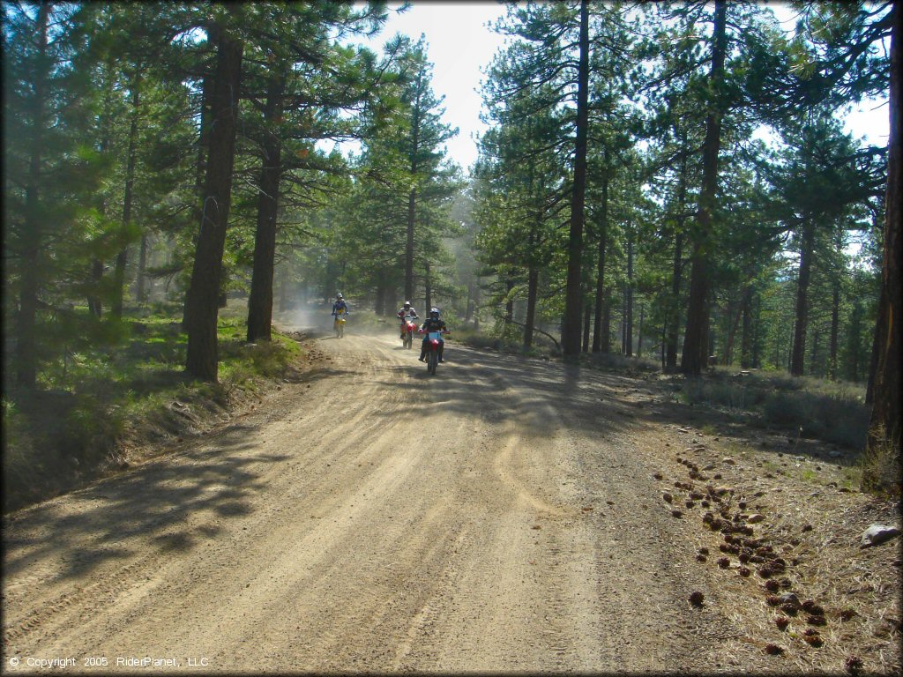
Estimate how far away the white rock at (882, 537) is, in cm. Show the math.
Endpoints: (861, 538), (900, 532)
Actual span ≈ 31.9 cm
Apparent span = √((900 - 861)² + (538 - 532)²) = 39 px
Focal length ≈ 630 px
Distance from the camera = focal length × actual span / apparent span = 630 × 31.9 / 39 = 515.3 cm
